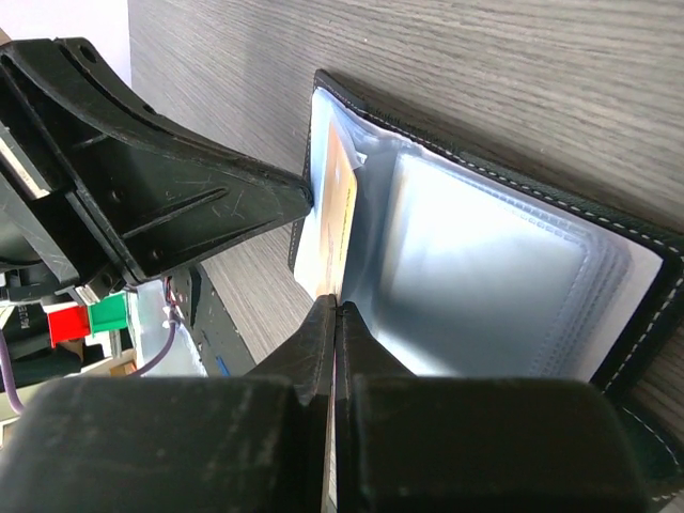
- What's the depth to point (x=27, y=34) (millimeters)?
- approximately 532 millimeters
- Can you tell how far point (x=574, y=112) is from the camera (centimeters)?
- approximately 9.8 centimeters
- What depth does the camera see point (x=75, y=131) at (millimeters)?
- approximately 161 millimeters
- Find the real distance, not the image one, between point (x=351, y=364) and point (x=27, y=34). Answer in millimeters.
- approximately 677 millimeters
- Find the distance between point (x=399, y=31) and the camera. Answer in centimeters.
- approximately 14.2 centimeters
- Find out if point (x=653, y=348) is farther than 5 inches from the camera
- no
